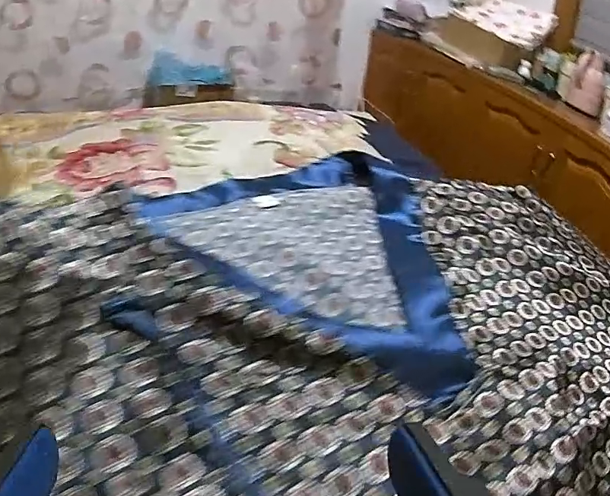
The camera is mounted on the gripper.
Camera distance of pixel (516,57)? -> ~156.0 centimeters
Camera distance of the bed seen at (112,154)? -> ~97.4 centimeters
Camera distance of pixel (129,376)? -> ~20.0 centimeters
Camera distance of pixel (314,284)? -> ~28.4 centimeters
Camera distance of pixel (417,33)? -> ~184.5 centimeters
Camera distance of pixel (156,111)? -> ~124.1 centimeters
